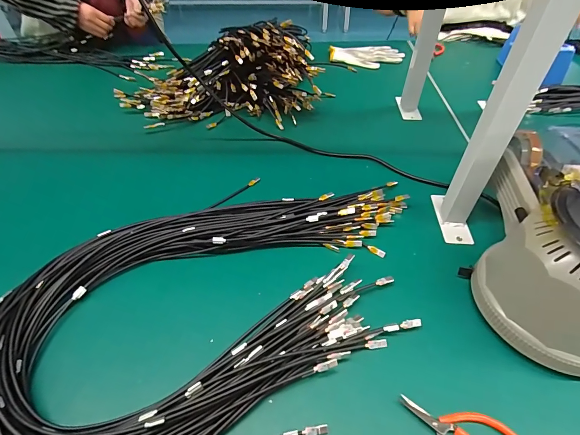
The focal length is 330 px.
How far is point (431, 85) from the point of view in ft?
2.598

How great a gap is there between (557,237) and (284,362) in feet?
0.946

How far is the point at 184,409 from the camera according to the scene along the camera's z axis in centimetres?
30.5

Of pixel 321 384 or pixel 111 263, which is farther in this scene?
pixel 111 263

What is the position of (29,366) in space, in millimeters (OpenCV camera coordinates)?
(-278, 159, 356)

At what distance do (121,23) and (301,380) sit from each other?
1162 millimetres

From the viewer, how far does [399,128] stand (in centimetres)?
69.9

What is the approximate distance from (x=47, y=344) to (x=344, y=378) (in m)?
0.334

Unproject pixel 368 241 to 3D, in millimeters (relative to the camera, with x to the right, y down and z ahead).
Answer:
(109, 34, 463)

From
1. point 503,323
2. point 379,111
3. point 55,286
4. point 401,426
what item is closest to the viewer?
point 401,426

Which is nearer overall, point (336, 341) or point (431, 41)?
point (336, 341)

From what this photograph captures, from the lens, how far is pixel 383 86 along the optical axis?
80.8 cm

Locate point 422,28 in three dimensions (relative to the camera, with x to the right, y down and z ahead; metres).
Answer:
(0.251, -0.356, 0.629)

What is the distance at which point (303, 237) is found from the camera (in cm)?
46.2

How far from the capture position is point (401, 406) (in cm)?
32.2

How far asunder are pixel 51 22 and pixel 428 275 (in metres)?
1.156

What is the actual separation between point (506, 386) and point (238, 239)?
0.338 m

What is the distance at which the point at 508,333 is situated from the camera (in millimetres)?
355

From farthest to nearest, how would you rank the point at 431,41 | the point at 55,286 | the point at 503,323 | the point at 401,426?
the point at 431,41 > the point at 55,286 > the point at 503,323 > the point at 401,426

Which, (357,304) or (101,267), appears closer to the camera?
(357,304)

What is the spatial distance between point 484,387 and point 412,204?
0.266m

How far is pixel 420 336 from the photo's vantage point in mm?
366

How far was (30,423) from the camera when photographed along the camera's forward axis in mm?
294
